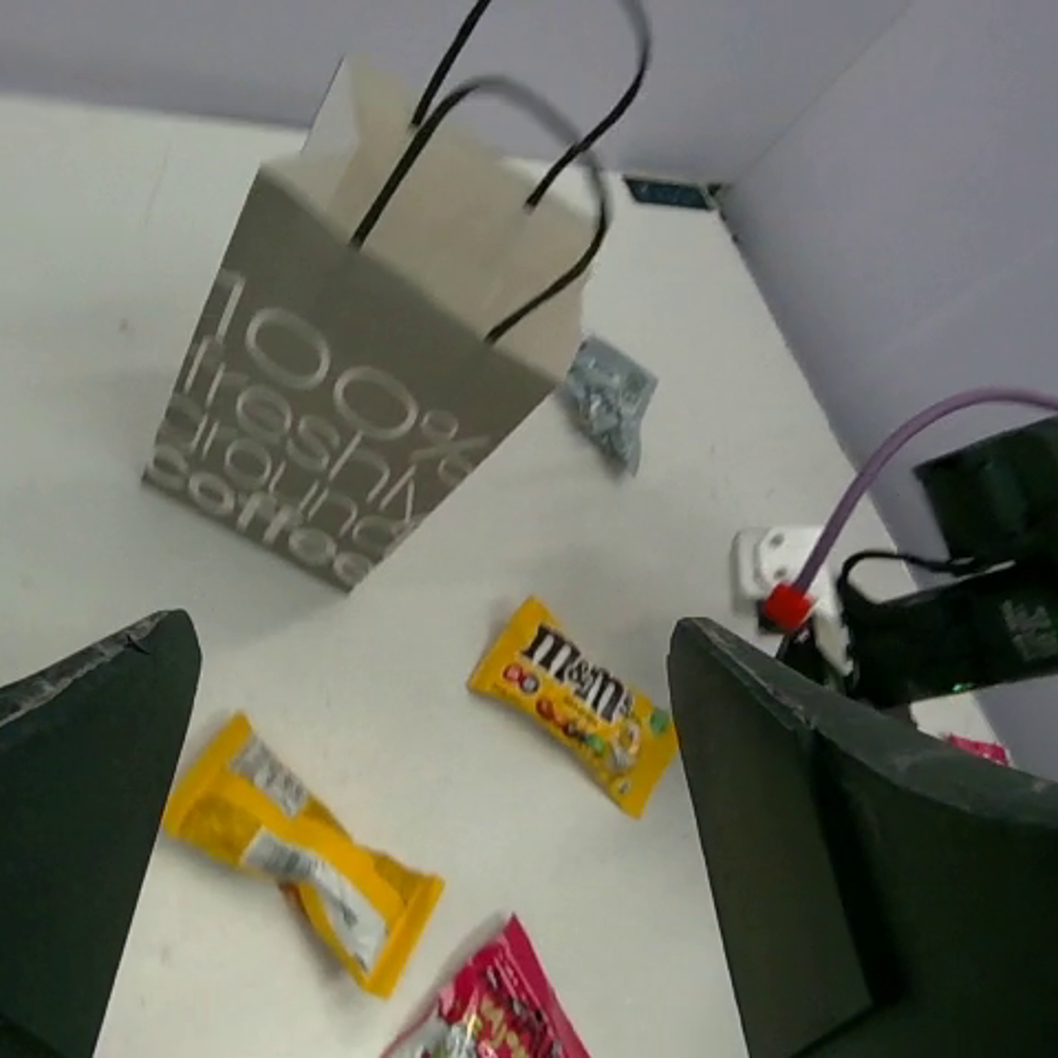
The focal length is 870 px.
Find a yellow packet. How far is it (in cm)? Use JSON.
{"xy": [243, 810], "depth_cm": 38.4}
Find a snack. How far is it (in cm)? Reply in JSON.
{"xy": [499, 1012], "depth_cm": 41.2}
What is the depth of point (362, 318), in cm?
31.3
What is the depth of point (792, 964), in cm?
9.5
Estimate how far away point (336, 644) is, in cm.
46.8
